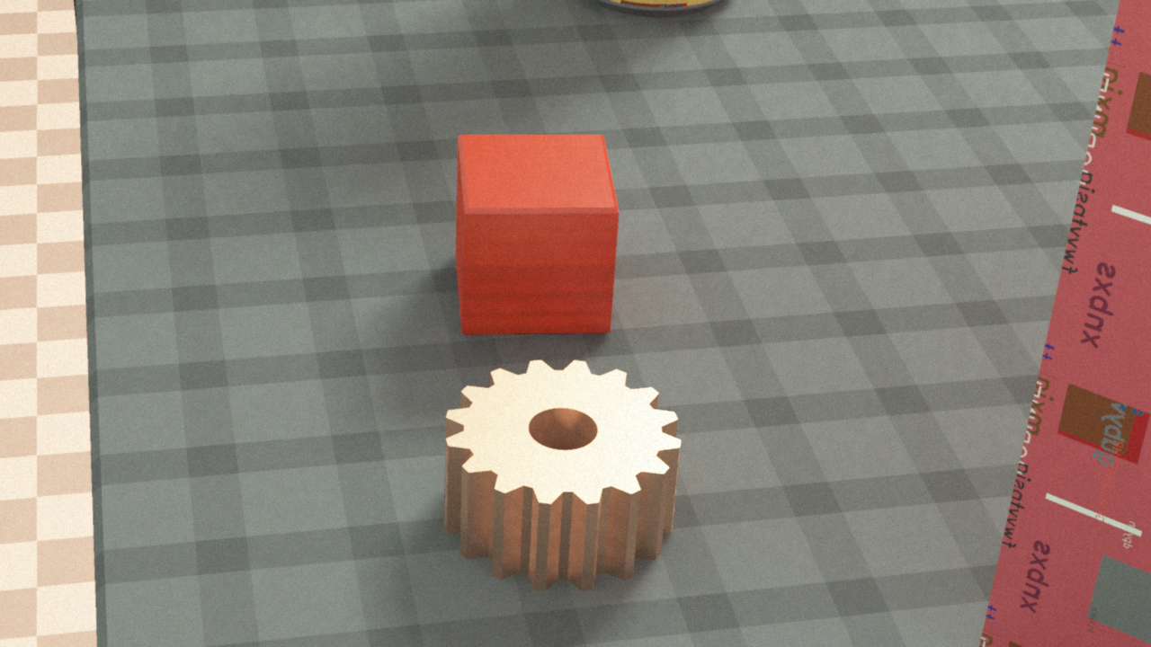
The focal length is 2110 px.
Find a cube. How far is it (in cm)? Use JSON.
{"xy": [535, 234], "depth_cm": 44.7}
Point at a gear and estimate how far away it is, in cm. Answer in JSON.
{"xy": [560, 474], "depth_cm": 38.9}
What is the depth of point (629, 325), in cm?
46.7
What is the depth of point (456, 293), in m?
0.474
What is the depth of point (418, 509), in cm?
41.2
